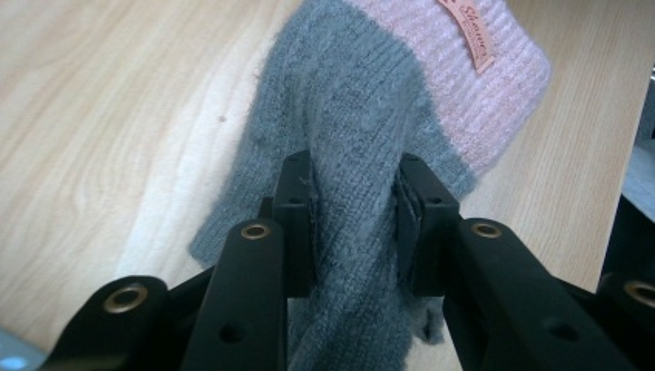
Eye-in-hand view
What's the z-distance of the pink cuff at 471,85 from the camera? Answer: ~10.7 cm.
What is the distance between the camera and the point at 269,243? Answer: ~7.0 cm.
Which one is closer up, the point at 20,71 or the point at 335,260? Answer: The point at 335,260.
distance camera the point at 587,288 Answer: ~17.9 cm.
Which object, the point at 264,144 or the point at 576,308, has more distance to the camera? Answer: The point at 264,144.
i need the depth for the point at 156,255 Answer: ~17.8 cm.
